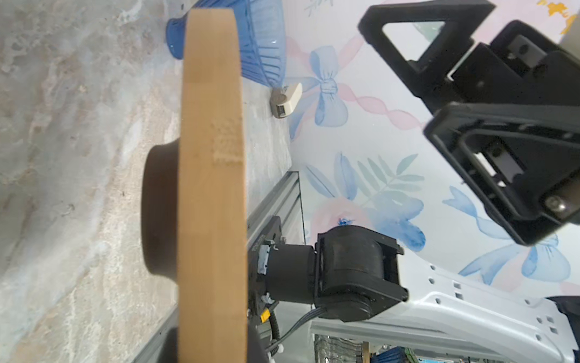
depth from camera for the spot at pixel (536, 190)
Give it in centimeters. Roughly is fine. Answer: about 19cm
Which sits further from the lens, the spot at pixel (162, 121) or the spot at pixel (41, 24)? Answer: the spot at pixel (162, 121)
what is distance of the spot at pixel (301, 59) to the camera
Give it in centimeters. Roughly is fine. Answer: about 70cm
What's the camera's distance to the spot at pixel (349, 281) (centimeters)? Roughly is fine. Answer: about 40cm
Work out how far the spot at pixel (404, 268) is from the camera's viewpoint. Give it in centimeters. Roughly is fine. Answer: about 43cm
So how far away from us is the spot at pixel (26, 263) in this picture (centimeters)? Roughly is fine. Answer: about 14cm
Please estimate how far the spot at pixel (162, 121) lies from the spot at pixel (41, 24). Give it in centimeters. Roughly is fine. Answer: about 11cm
